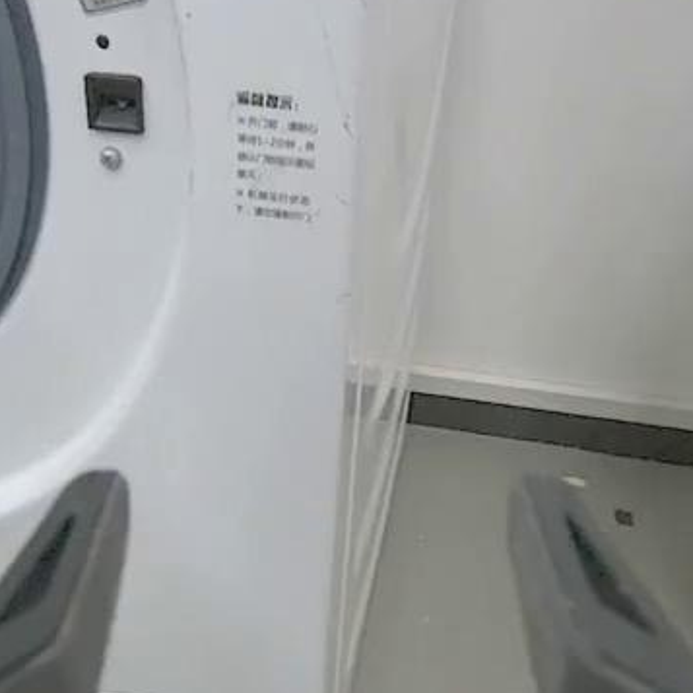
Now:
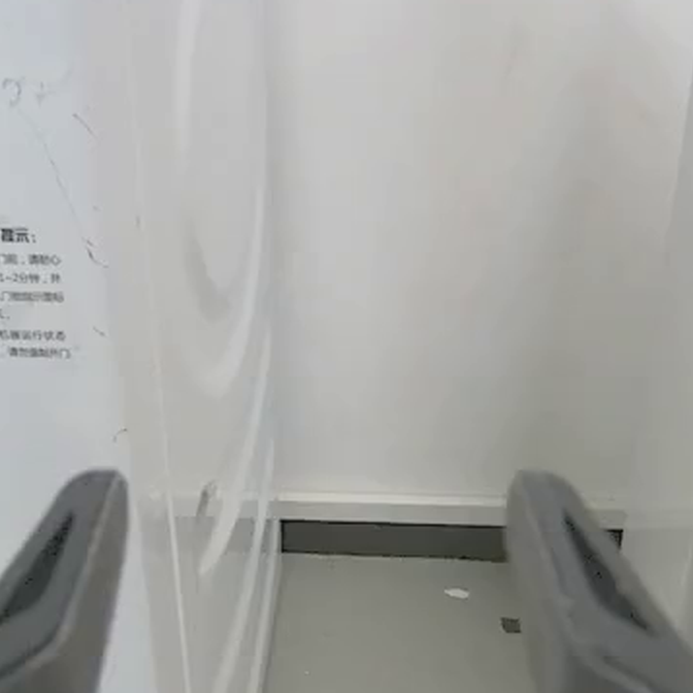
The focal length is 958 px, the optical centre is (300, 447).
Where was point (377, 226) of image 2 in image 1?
[550, 106]
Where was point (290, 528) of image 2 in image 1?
[418, 401]
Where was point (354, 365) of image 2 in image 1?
[504, 246]
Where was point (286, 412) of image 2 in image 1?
[429, 286]
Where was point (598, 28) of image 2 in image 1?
out of view
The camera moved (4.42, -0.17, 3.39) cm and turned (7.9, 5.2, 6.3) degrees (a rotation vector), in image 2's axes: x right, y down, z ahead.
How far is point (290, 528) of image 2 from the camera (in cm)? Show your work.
Same point in image 1: (418, 401)
Lens distortion: small
Without the rotation = (418, 401) rotated by (-7.9, -5.2, -6.3) degrees = (332, 525)
Shift in x = 332 - 290 = 42 px
Pixels from centre = 332 - 300 = 32 px
Depth = (focal length · move right - pixels from centre · move ahead) / shift = (958 · 4.42 - 32 · 3.39) / 42 = (4234.36 - 108.48) / 42 = 4125.88 / 42 = 98.2 cm
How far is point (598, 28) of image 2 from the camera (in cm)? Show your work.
Same point in image 1: out of view, so can't triangulate
Estimated depth ≈ 73.5 cm
